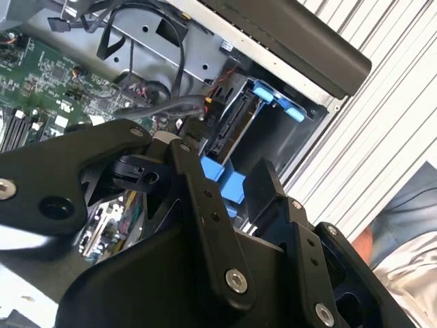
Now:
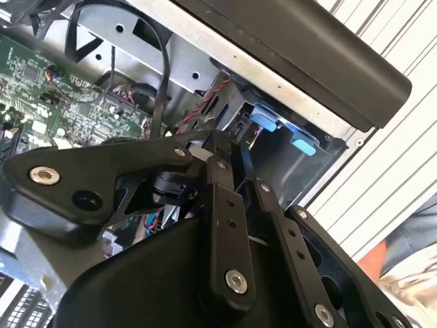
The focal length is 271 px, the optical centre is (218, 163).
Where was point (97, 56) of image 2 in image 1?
[115, 59]
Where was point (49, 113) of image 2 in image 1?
[71, 109]
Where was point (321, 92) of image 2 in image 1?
[305, 67]
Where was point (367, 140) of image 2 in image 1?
[343, 106]
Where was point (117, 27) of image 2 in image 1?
[143, 28]
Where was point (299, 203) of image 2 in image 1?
[293, 163]
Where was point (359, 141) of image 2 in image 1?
[336, 107]
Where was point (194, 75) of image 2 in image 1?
[204, 66]
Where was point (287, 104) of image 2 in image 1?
[281, 78]
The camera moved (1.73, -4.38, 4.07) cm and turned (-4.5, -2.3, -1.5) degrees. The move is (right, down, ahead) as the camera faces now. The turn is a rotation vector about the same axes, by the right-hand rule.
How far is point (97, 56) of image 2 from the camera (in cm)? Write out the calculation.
In image 1: (115, 59)
Lens distortion: small
Corrected for the turn = (115, 59) rotated by (4.5, 2.3, 1.5) degrees = (127, 33)
Shift in x = 127 - 97 = 30 px
Pixels from centre = 127 - 218 = -91 px
Depth = (focal length × move right - pixels from centre × move ahead) / shift = (271 × 1.73 - (-91) × 4.07) / 30 = (468.83 - (-370.37)) / 30 = 839.2 / 30 = 28.0 cm
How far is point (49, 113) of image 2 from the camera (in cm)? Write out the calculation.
In image 1: (71, 109)
Lens distortion: small
Corrected for the turn = (71, 109) rotated by (4.5, 2.3, 1.5) degrees = (84, 84)
Shift in x = 84 - 49 = 35 px
Pixels from centre = 84 - 218 = -134 px
Depth = (focal length × move right - pixels from centre × move ahead) / shift = (271 × 1.73 - (-134) × 4.07) / 35 = (468.83 - (-545.38)) / 35 = 1014.21 / 35 = 29.0 cm
